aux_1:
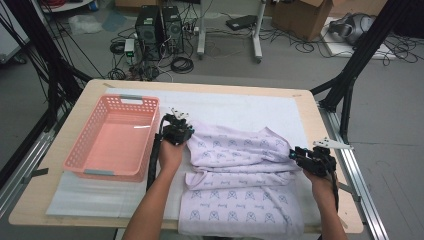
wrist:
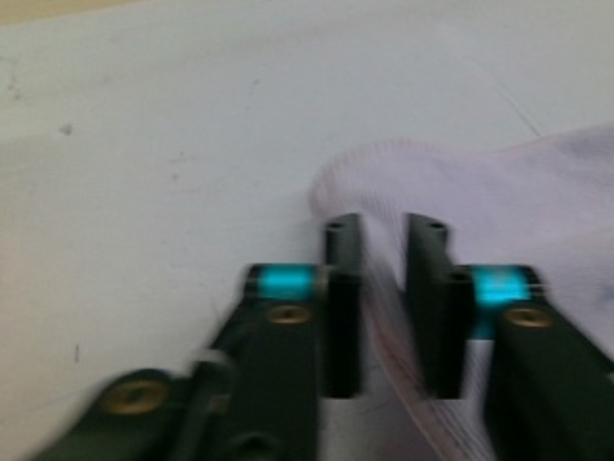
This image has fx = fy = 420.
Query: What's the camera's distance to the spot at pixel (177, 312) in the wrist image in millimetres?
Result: 138 mm
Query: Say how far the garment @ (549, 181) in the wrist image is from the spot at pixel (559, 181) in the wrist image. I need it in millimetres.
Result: 3 mm
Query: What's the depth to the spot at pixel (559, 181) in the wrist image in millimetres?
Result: 149 mm
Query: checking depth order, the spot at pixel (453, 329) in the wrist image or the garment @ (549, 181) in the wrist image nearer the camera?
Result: The spot at pixel (453, 329) in the wrist image
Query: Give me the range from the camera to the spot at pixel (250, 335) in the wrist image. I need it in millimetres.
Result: 66 mm
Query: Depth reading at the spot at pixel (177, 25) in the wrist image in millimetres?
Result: 226 mm
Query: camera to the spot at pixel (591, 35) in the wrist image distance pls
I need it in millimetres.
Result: 206 mm
